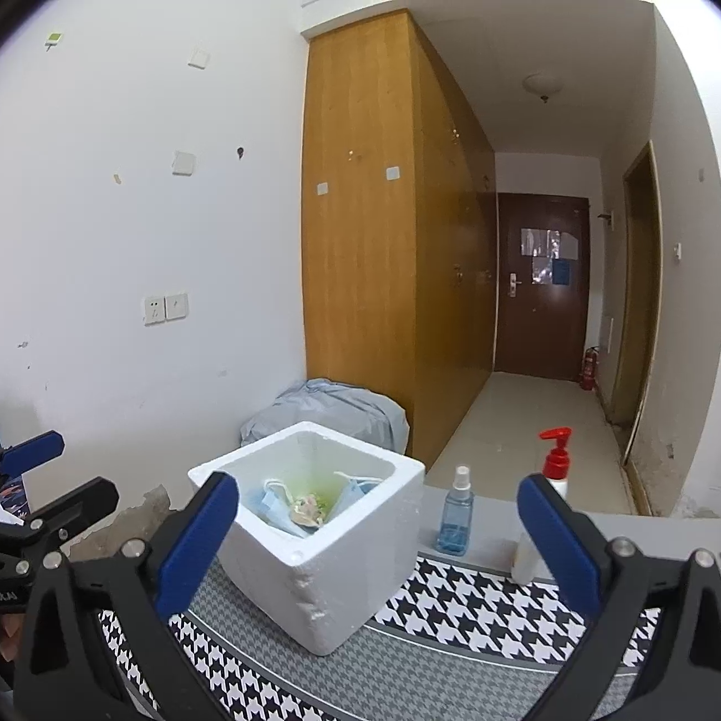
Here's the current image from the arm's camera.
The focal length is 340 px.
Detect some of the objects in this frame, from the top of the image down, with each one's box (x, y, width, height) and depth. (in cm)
- wooden wardrobe: [302, 11, 194, 456], 131.4 cm
- white wall socket: [172, 151, 24, 25], 89.6 cm
- brown door: [495, 194, 95, 187], 315.1 cm
- white wall socket: [165, 293, 23, 27], 102.3 cm
- white wall socket: [144, 297, 22, 29], 94.1 cm
- red fire extinguisher: [580, 347, 18, 44], 309.3 cm
- gray fabric cover: [241, 378, 168, 76], 139.9 cm
- white styrofoam box: [189, 422, 235, 233], 22.2 cm
- white red pump bottle: [511, 427, 61, 159], 30.6 cm
- blue spray bottle: [435, 465, 39, 91], 39.3 cm
- blue face mask: [326, 472, 56, 50], 33.7 cm
- blue face mask: [251, 488, 60, 51], 33.2 cm

